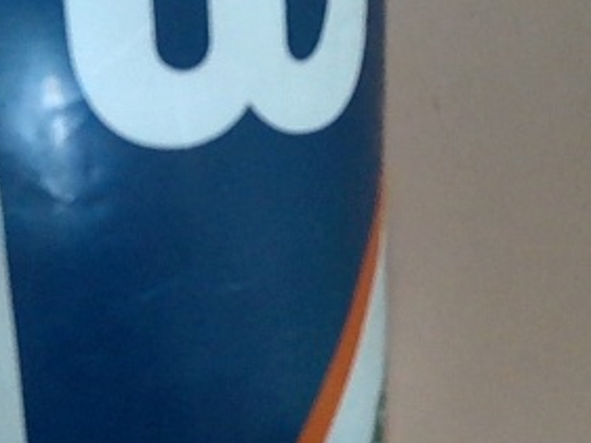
Which is at less depth: the spot at pixel (541, 441) or the spot at pixel (160, 213)?
=> the spot at pixel (160, 213)
Which is at less depth: the spot at pixel (371, 208) or the spot at pixel (531, 353)?
=> the spot at pixel (371, 208)
What's the distance to the spot at pixel (413, 290) from the camera position (cm)? A rough figure will do. Say it as you would aloud.
=> twenty-seven centimetres
Distance of the spot at pixel (459, 89) from the lens (cm)? A rough figure will do. Say it as you would aloud.
=> twenty-seven centimetres
